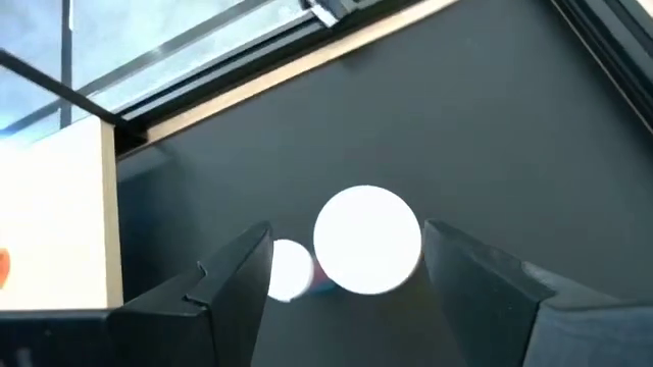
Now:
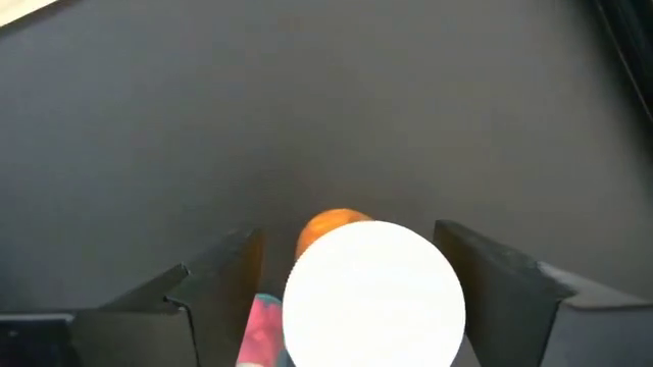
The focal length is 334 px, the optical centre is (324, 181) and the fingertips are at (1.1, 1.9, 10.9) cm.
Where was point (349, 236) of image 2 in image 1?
[348, 197]
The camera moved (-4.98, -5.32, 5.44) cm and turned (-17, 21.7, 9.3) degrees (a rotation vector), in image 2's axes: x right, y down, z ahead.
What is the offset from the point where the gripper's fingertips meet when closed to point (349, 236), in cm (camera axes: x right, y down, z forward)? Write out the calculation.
Same point in image 1: (348, 197)
Lens distortion: small
Without the rotation = (348, 197) rotated by (17, -21.7, -9.3) degrees = (210, 100)
Parallax in x = 210 − 349 = -139 px
Pixels from centre = 210 − 324 = -114 px
Depth = (focal length × move right − pixels from centre × move ahead) ÷ parallax = (334 × (-4.98) − (-114) × 5.44) ÷ (-139) = (-1663.32 − (-620.16)) ÷ (-139) = -1043.16 ÷ (-139) = 7.5 cm
Right of the camera = (x − centre x) × depth ÷ focal length = (349 − 324) × 7.5 ÷ 334 = 0.6 cm
Down from the camera = (y − centre y) × depth ÷ focal length = (236 − 181) × 7.5 ÷ 334 = 1.2 cm
Offset = (right, down, depth) − fingertips = (0.6, 1.2, 7.5) − (1.1, 1.9, 10.9) = (-0.5, -0.7, -3.4) cm
Between the fingers? maybe
